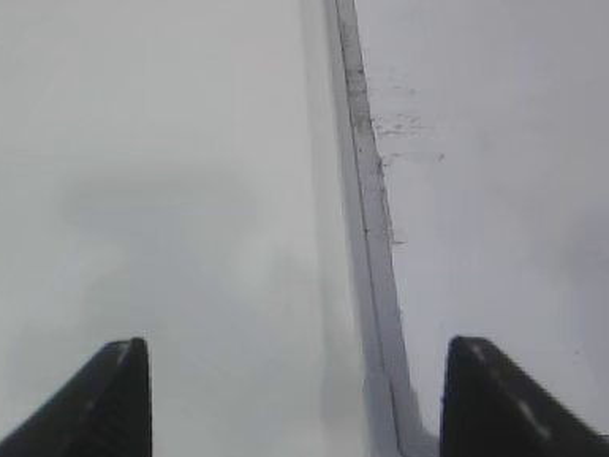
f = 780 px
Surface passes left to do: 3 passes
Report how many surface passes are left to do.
3 passes

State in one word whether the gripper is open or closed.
Open

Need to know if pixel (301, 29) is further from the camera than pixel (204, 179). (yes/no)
Yes

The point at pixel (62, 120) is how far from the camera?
17.1 inches

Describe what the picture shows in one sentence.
Two dark gripper fingers appear at the bottom of a view of smooth, pale surfaces divided by a grey strip, with some dark scuff marks to the right of it.

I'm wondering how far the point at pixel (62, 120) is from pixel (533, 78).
10.4 inches

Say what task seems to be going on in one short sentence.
No clear task can be made out, as the gripper isn't holding anything.

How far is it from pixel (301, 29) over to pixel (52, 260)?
8.0 inches

